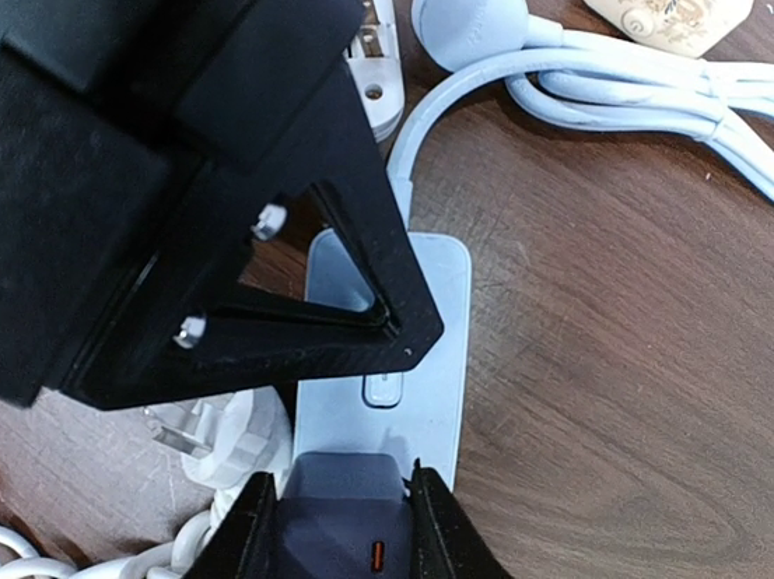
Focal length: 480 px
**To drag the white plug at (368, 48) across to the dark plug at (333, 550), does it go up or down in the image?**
Down

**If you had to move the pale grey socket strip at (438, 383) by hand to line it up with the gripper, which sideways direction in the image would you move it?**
Left

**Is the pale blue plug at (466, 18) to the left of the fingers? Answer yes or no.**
No

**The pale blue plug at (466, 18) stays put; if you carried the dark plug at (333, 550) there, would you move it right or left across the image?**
Right

